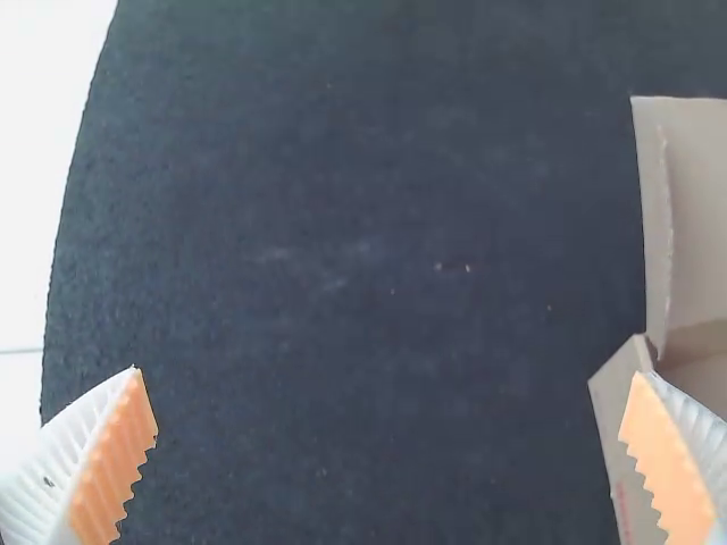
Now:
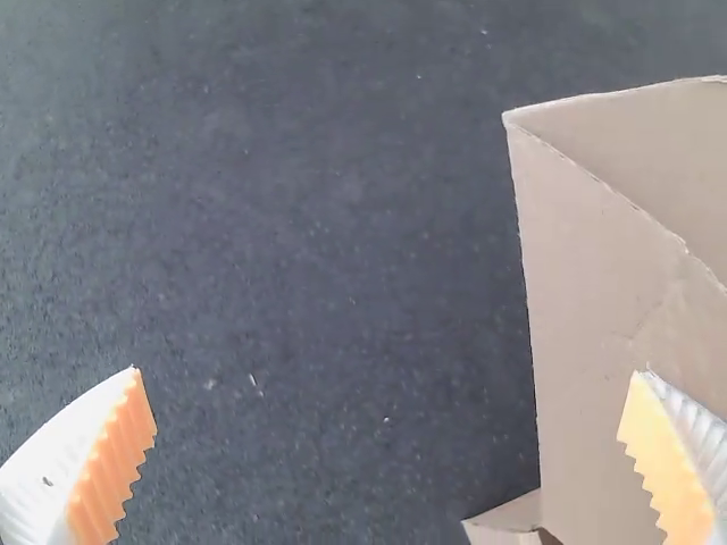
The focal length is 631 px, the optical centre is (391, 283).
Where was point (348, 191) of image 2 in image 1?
[538, 172]
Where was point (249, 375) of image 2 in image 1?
[465, 265]
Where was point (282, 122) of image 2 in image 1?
[498, 123]
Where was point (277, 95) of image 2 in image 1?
[496, 106]
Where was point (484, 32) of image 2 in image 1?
[630, 92]
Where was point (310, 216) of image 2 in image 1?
[514, 181]
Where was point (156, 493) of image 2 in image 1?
[386, 329]
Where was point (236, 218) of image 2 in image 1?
[466, 173]
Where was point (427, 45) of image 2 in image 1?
[593, 94]
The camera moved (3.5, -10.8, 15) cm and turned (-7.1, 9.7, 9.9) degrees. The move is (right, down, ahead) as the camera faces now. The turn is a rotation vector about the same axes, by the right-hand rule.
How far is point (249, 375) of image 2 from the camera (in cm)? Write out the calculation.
In image 1: (465, 265)
Lens distortion: small
Corrected for the turn = (465, 265) rotated by (7.1, -9.7, -9.9) degrees = (347, 183)
Shift in y = 183 - 375 = -192 px
Pixels from centre = 183 - 283 = -100 px
Depth = (focal length · move down - pixels from centre · move ahead) / shift = (631 · (-10.8) - (-100) · 15) / (-192) = (-6814.8 - (-1500)) / (-192) = -5314.8 / (-192) = 27.7 cm
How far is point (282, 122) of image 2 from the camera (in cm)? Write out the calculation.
In image 1: (498, 123)
Lens distortion: too large to triangulate
Depth by eye ≈ 32.0 cm
